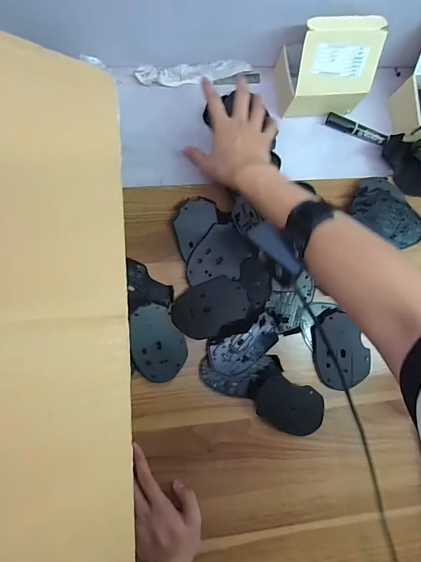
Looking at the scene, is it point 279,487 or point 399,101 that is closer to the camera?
point 279,487

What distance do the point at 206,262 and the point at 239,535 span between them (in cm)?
39.4

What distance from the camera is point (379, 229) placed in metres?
0.538

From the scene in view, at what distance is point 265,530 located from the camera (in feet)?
1.668

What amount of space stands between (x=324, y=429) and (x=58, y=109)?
1.644 feet

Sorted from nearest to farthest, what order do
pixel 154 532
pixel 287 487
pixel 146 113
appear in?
pixel 154 532
pixel 287 487
pixel 146 113

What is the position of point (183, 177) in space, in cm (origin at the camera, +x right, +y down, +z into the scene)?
(-4.4, -16.8, 57.3)

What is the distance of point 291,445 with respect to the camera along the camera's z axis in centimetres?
51.2

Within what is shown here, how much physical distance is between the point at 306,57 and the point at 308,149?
14.5 centimetres

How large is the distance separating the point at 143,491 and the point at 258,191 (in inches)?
16.09

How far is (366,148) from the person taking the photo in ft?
1.942

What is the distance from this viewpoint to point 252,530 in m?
0.508

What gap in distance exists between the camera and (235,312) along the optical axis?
501 mm

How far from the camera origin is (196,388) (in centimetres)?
51.1

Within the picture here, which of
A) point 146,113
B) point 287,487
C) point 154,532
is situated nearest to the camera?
point 154,532

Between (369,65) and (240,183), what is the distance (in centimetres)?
28.7

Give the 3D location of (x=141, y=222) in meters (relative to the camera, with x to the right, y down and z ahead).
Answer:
(-0.102, -0.086, 0.518)

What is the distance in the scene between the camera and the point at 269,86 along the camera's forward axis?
59.9cm

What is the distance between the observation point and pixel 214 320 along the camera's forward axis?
504 millimetres

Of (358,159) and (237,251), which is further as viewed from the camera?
(358,159)

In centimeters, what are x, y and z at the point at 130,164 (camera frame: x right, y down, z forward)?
(-12.6, -18.5, 56.3)

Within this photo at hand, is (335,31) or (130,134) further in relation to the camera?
(130,134)

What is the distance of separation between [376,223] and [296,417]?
1.020ft
